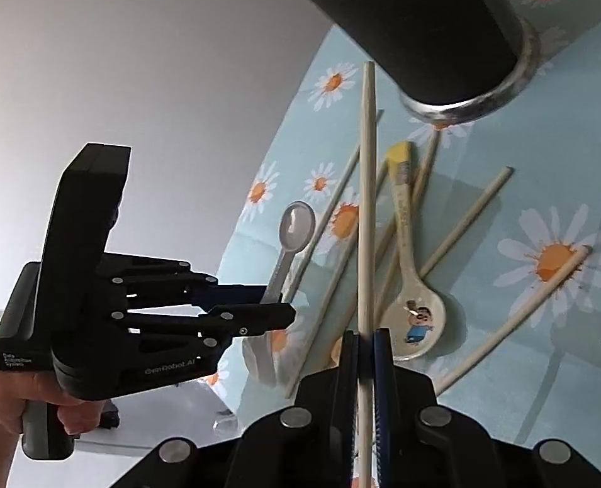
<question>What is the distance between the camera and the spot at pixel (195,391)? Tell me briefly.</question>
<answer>It's about 133.7 centimeters away.</answer>
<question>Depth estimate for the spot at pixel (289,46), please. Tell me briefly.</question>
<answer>I'd say 153.9 centimeters.</answer>
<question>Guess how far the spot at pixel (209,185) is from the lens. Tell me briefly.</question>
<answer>It's roughly 150.2 centimeters from the lens.</answer>
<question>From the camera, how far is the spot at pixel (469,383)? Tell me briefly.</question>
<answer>Its depth is about 18.0 centimeters.</answer>
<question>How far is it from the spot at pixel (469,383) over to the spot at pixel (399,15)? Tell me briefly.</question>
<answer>It comes to 20.1 centimeters.</answer>
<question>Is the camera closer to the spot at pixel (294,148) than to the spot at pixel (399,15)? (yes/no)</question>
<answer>No.</answer>
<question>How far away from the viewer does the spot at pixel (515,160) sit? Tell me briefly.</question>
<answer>Roughly 19.9 centimeters from the viewpoint.</answer>
